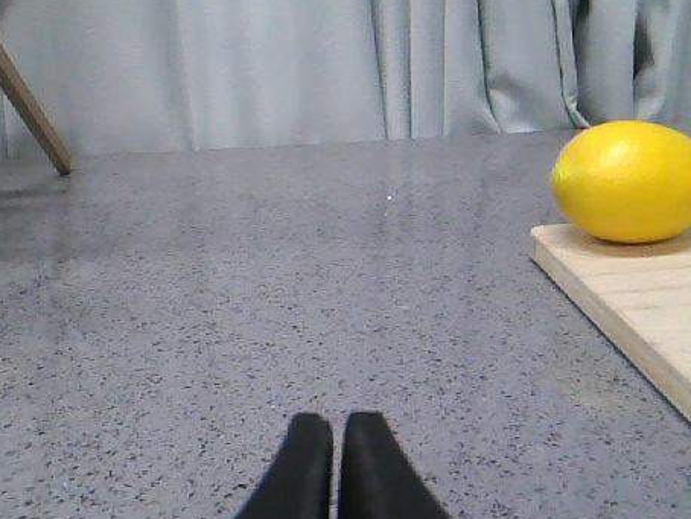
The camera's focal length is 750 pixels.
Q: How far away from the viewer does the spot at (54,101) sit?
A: 73.0 centimeters
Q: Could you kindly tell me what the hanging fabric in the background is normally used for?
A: Curtains like these are normally used to cover a window or screen off an area.
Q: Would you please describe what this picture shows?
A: A speckled grey surface with a yellow lemon-like object on a pale wooden board at the right, a slanted brown piece at the far left, light curtains behind, and dark gripper tips at the bottom.
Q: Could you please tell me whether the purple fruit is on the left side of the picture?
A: No, it's yellow and on the right.
